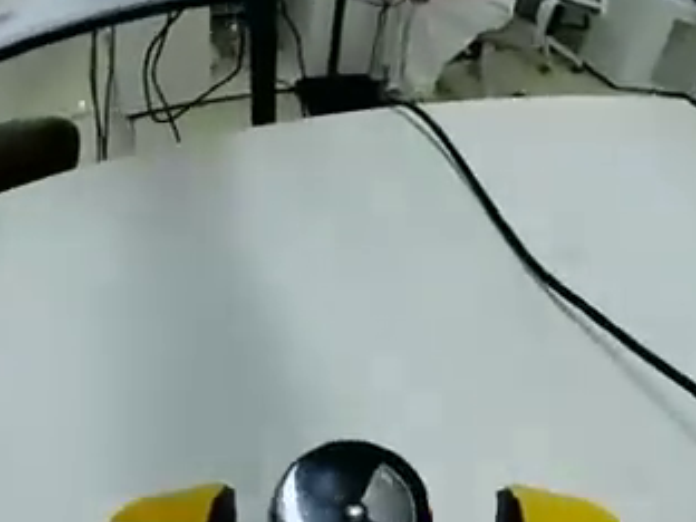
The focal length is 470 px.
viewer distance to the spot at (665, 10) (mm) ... 2161
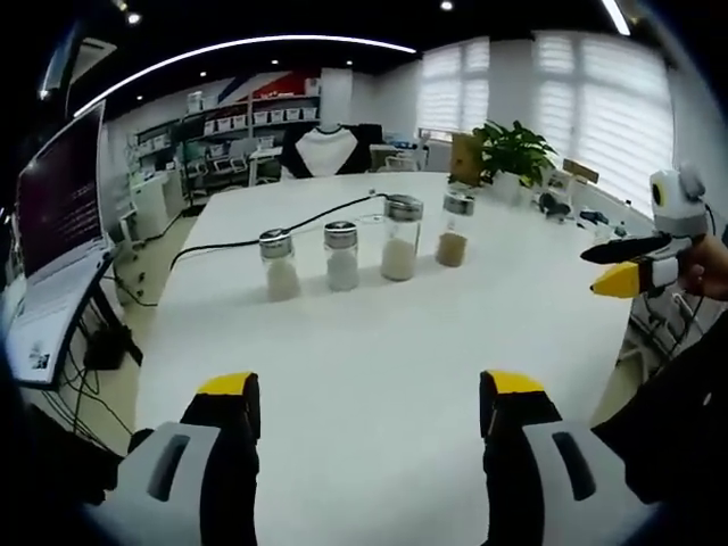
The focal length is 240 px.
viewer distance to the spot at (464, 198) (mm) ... 367
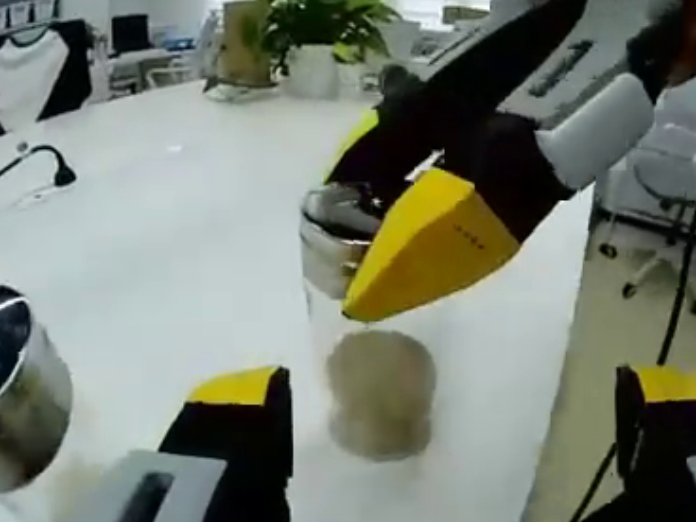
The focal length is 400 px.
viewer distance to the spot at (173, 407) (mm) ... 199
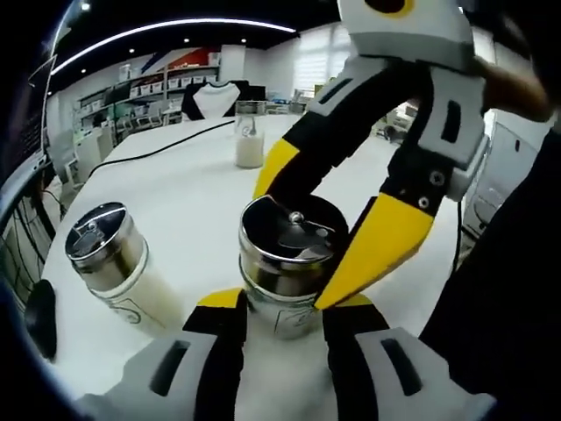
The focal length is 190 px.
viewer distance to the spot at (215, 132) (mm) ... 598
